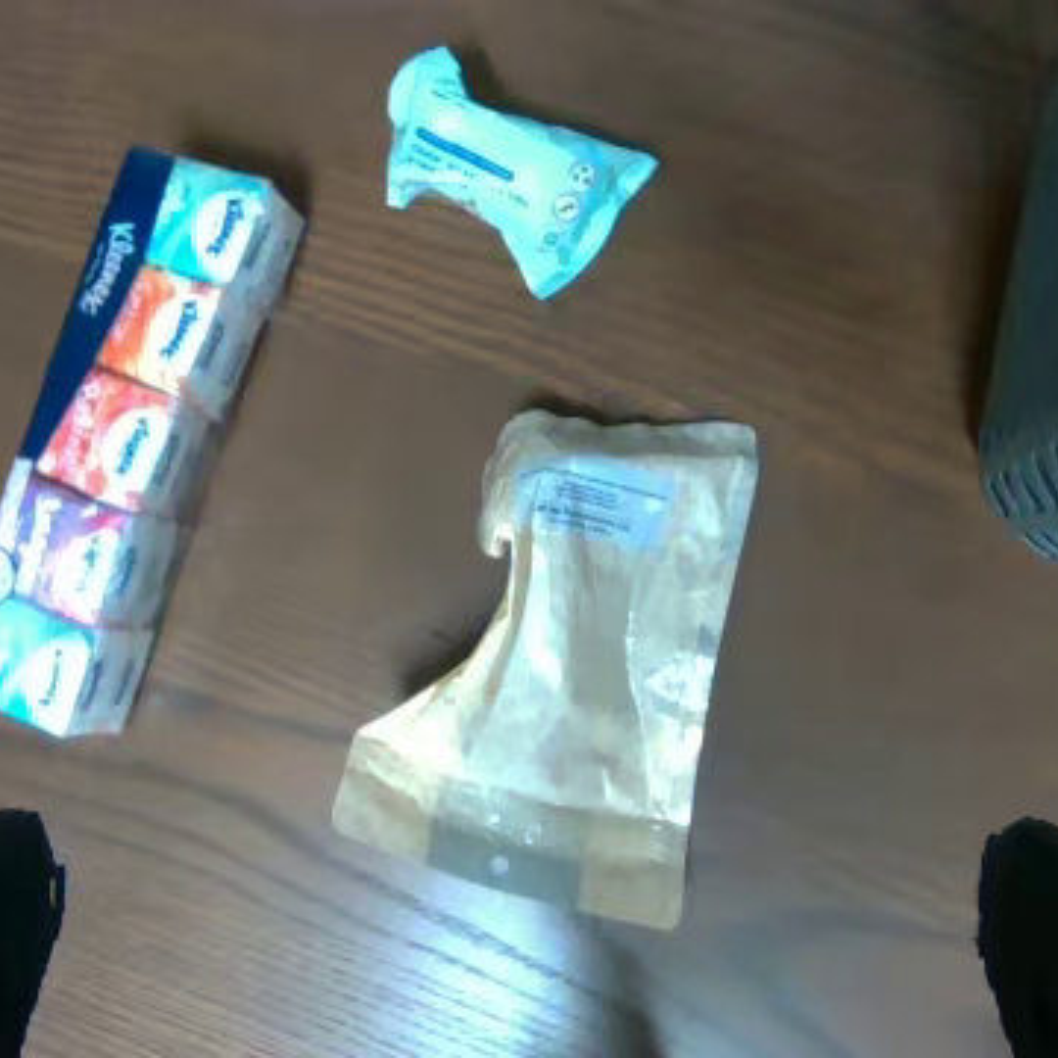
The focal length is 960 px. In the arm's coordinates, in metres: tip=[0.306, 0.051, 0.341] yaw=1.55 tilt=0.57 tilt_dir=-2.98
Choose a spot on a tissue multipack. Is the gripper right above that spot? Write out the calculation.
Tissue multipack: pixel (127, 442)
Going straight down, the gripper lands at: (598, 684)
Gap right in the image ≈ -0.207 m
Gap up in the image ≈ 0.106 m
Image right, in the arm's axes = (cos(yaw), sin(yaw)) = (cos(1.55), sin(1.55)) = (0.021, 1.000)
Image up, in the arm's axes = (-sin(yaw), cos(yaw)) = (-1.000, 0.021)
Move = gap right * image right + gap up * image up = -0.207 * (0.021, 1.000) + 0.106 * (-1.000, 0.021) = (-0.110, -0.205) m
New position = tip + move = (0.306, 0.051) + (-0.110, -0.205) = (0.196, -0.154) m
Distance to move = sqrt((-0.110)^2 + (-0.205)^2) = 0.233 m
Lined up (within 0.02 m)? 0.233 >= 0.02, so no
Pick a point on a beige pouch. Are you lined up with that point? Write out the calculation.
Beige pouch: pixel (568, 662)
Going straight down, the gripper lands at: (598, 684)
Gap right in the image ≈ -0.012 m
Gap up in the image ≈ 0.010 m
Image right, in the arm's axes = (cos(yaw), sin(yaw)) = (cos(1.55), sin(1.55)) = (0.021, 1.000)
Image up, in the arm's axes = (-sin(yaw), cos(yaw)) = (-1.000, 0.021)
Move = gap right * image right + gap up * image up = -0.012 * (0.021, 1.000) + 0.010 * (-1.000, 0.021) = (-0.010, -0.012) m
New position = tip + move = (0.306, 0.051) + (-0.010, -0.012) = (0.296, 0.039) m
Distance to move = sqrt((-0.010)^2 + (-0.012)^2) = 0.016 m
Lined up (within 0.02 m)? 0.016 < 0.02, so yes
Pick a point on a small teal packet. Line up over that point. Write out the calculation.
Small teal packet: pixel (515, 171)
Going straight down, the gripper lands at: (598, 684)
Gap right in the image ≈ -0.036 m
Gap up in the image ≈ 0.228 m
Image right, in the arm's axes = (cos(yaw), sin(yaw)) = (cos(1.55), sin(1.55)) = (0.021, 1.000)
Image up, in the arm's axes = (-sin(yaw), cos(yaw)) = (-1.000, 0.021)
Move = gap right * image right + gap up * image up = -0.036 * (0.021, 1.000) + 0.228 * (-1.000, 0.021) = (-0.229, -0.031) m
New position = tip + move = (0.306, 0.051) + (-0.229, -0.031) = (0.077, 0.020) m
Distance to move = sqrt((-0.229)^2 + (-0.031)^2) = 0.231 m
Lined up to begin with (within 0.02 m)? 0.231 >= 0.02, so no
